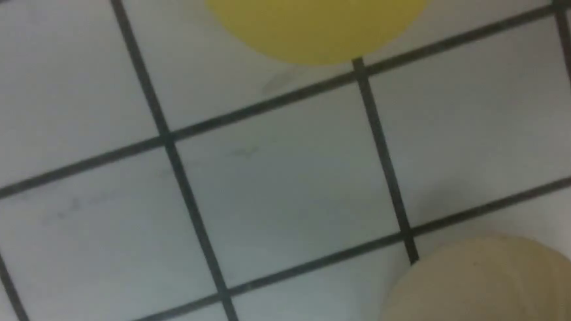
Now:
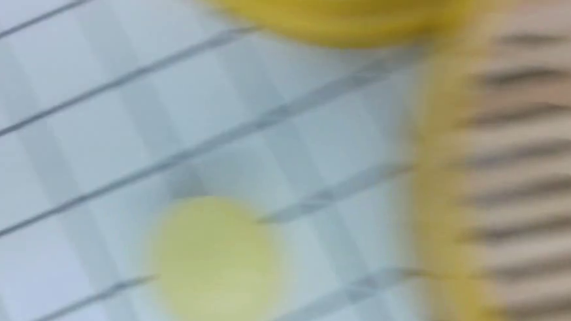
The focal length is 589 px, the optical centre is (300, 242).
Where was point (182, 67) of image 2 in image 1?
out of view
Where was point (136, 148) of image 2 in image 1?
out of view
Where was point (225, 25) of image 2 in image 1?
out of view
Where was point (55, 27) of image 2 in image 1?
out of view
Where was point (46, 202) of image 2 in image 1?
out of view
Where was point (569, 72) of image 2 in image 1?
out of view
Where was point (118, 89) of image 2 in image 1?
out of view
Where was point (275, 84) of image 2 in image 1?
out of view
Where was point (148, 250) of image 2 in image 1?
out of view
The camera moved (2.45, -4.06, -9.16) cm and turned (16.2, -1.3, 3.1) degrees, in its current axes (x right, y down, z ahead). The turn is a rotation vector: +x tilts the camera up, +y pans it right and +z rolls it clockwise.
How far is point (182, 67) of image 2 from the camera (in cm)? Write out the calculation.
Match in image 1: out of view, so can't triangulate
Depth by eye ≈ 24.5 cm
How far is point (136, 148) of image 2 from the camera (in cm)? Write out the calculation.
Match in image 1: out of view, so can't triangulate
Depth by eye ≈ 24.1 cm
